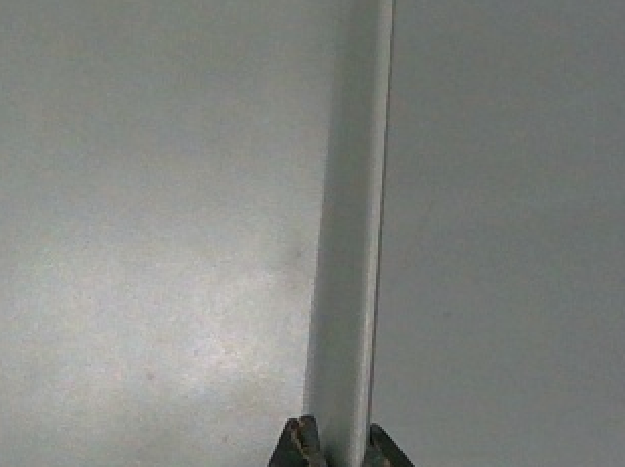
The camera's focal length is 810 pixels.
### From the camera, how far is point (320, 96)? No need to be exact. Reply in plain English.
Its depth is about 13 centimeters.

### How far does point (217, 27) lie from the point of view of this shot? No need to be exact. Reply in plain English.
Looks like 13 centimeters.

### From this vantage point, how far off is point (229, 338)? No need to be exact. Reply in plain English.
Depth: 11 centimeters.

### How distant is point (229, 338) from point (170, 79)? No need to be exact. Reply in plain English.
5 centimeters

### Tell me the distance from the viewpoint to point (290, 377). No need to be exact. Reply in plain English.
Somewhere near 11 centimeters.

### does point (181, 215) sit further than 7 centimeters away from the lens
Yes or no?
yes

